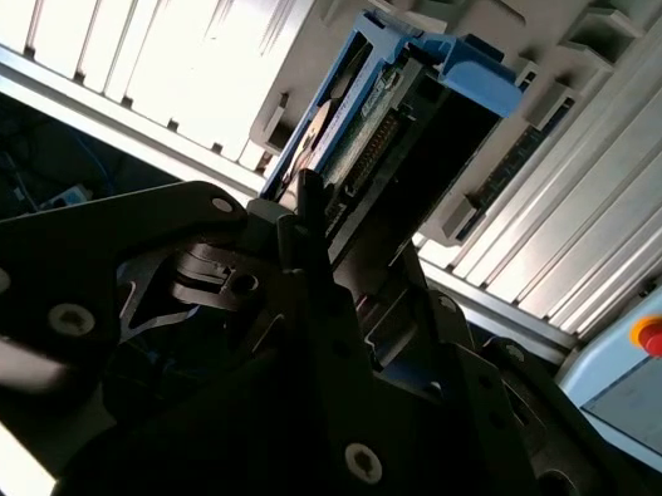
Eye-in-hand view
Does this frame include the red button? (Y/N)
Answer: Y
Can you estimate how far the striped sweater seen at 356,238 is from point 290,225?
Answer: striped sweater not found
